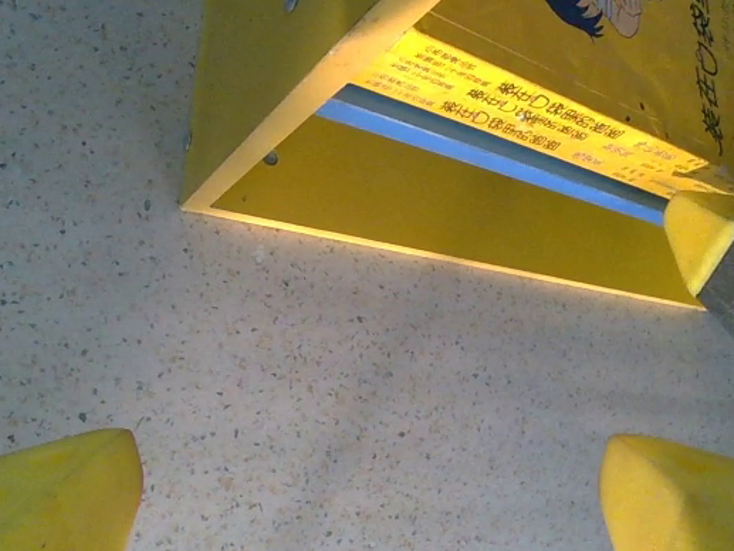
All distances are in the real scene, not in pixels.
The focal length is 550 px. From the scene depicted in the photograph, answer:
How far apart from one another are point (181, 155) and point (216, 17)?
73 mm

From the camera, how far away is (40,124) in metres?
0.256

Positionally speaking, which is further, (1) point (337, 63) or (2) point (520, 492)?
(2) point (520, 492)

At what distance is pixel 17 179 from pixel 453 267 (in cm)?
25.9

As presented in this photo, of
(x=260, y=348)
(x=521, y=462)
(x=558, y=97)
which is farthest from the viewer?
(x=521, y=462)

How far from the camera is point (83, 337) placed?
253 millimetres

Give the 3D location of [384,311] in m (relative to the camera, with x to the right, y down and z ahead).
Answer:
(0.010, 0.022, 0.345)

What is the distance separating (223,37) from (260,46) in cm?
6.5

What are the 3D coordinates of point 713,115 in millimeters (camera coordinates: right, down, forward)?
(141, -65, 222)

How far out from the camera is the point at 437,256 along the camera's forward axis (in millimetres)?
368

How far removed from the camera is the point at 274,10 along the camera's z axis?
0.195 m

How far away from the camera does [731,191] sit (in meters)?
0.241

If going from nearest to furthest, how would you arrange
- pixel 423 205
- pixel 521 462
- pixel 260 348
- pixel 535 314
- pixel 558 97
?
pixel 558 97, pixel 260 348, pixel 423 205, pixel 521 462, pixel 535 314

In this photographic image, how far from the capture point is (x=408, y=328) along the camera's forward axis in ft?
1.154

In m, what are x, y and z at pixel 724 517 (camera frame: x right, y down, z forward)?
(0.041, 0.028, 0.065)

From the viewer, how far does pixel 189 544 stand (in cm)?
26.4

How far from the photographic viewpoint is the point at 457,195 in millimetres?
378

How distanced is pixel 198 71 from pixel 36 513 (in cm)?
27.7

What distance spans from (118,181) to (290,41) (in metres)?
0.141

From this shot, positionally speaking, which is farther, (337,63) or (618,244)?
(618,244)

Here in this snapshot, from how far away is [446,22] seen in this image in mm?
150

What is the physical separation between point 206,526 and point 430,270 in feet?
0.657

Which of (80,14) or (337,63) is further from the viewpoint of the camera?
(80,14)
